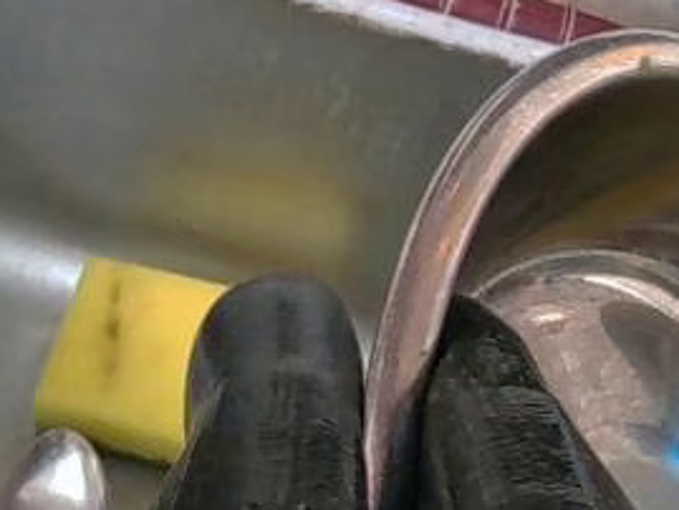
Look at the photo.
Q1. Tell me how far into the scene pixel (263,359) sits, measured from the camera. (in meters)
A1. Somewhere near 0.079 meters.

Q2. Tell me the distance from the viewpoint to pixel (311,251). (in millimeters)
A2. 361 millimeters from the camera.

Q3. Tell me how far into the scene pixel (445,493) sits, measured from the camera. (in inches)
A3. Roughly 2.8 inches.

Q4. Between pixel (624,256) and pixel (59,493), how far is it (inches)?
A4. It's about 7.8 inches.

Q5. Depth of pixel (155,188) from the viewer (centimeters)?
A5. Maybe 35.3 centimeters.

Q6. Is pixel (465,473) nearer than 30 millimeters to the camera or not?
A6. No.

